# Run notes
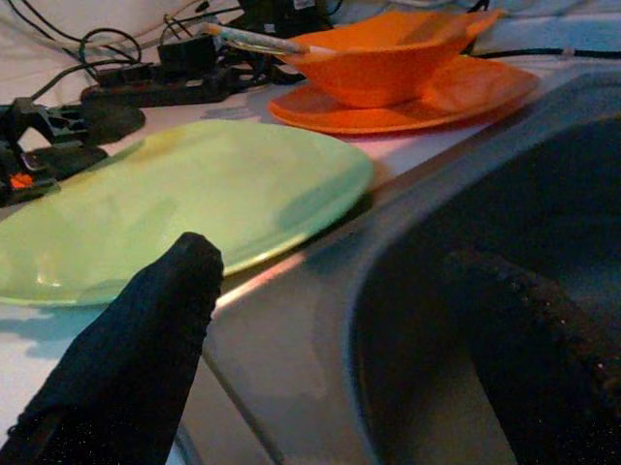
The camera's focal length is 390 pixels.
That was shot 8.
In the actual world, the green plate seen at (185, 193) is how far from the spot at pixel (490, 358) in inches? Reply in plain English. My estimate is 8.9 inches.
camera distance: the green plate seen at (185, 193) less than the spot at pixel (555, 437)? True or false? false
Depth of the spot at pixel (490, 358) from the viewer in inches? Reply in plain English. It's about 3.2 inches away.
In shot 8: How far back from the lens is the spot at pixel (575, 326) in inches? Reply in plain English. Estimated at 2.5 inches.
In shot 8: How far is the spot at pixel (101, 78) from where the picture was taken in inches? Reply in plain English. Around 22.5 inches.
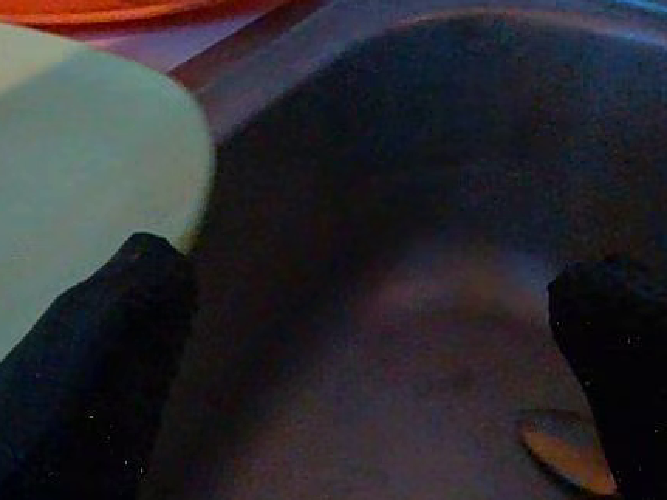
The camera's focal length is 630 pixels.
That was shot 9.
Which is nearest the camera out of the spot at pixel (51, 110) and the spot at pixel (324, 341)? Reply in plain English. The closer one is the spot at pixel (51, 110).
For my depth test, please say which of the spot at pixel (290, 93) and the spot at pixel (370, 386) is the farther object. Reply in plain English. The spot at pixel (370, 386), it's more distant.
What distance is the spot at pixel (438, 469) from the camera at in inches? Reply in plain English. 12.0 inches or so.
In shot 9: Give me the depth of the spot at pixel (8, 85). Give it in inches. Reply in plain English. It's 6.6 inches away.
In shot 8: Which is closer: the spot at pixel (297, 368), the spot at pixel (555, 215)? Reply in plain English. The nearer one is the spot at pixel (297, 368).
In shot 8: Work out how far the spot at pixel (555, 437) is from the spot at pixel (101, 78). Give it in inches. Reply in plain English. About 26.3 inches.
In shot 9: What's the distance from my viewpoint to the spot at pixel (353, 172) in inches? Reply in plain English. Close to 10.8 inches.
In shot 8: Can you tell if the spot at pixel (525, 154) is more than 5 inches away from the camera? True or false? true
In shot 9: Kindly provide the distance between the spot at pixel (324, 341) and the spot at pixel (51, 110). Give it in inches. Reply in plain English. Just about 7.6 inches.
